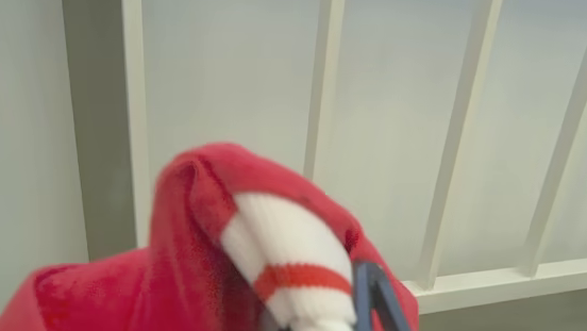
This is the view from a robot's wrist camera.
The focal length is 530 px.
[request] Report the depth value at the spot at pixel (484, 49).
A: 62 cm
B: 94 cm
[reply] A: 62 cm
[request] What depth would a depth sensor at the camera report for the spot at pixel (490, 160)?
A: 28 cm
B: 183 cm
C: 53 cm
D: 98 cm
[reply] D: 98 cm
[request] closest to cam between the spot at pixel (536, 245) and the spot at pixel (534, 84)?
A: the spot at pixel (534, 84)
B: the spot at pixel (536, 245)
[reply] B: the spot at pixel (536, 245)
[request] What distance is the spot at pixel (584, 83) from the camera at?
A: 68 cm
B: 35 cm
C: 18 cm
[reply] A: 68 cm
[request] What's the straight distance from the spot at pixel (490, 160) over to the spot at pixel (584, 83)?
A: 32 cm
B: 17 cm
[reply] A: 32 cm
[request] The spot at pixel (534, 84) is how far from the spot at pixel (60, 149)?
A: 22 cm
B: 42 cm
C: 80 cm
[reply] C: 80 cm
